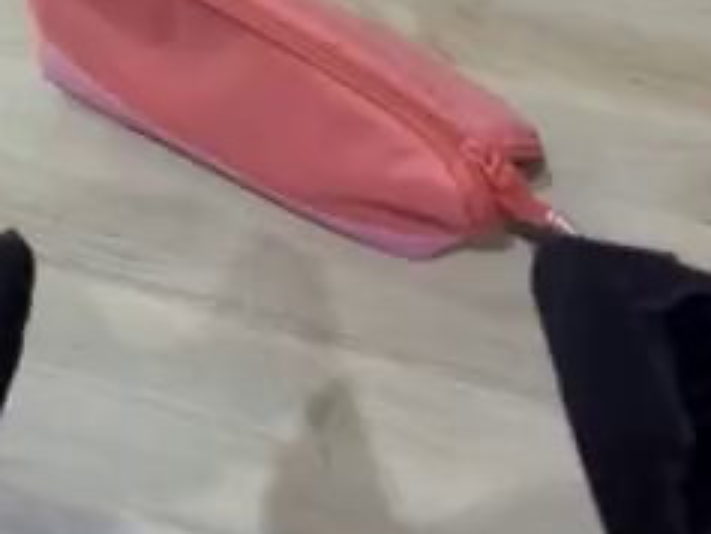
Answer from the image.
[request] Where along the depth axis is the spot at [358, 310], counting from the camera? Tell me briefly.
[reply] Around 47.5 cm.
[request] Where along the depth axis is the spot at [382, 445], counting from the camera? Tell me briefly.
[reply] Around 46.5 cm.
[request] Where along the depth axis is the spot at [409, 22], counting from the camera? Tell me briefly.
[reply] Around 49.9 cm.
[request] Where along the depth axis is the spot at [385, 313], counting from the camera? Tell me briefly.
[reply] Around 47.5 cm.
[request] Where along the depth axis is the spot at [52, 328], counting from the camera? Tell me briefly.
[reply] Around 47.7 cm.
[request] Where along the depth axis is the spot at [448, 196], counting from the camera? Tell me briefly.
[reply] Around 40.8 cm.
